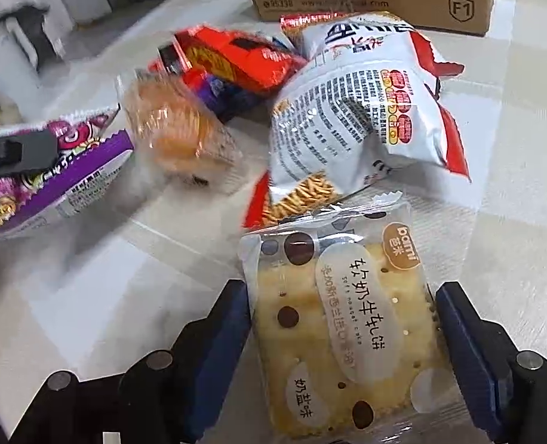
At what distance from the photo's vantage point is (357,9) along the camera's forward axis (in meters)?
0.252

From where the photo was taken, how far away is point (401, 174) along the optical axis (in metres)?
0.170

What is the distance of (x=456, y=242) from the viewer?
0.465 feet

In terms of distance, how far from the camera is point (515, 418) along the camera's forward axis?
2.18 inches

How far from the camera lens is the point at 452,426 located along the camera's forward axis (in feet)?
0.339

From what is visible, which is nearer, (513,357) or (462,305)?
(513,357)

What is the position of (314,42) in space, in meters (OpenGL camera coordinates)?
(0.021, 0.105, -0.195)

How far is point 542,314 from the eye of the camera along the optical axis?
0.364 ft

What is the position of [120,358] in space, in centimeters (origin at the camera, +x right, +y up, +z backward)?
(-8.1, -7.0, -16.7)

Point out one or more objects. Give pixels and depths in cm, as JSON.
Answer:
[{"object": "cracker pack", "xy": [344, 323], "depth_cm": 10.9}]

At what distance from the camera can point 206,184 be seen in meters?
0.212

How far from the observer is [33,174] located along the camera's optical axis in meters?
0.130

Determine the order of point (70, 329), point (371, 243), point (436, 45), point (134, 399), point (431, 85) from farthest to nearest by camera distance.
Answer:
point (436, 45) → point (70, 329) → point (431, 85) → point (371, 243) → point (134, 399)

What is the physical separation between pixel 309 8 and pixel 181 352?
29.4 cm

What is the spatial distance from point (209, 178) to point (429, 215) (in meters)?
0.118

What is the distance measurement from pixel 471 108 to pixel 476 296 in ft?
0.375

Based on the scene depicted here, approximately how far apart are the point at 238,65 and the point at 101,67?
36.2 centimetres

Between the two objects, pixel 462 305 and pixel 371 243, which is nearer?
pixel 462 305
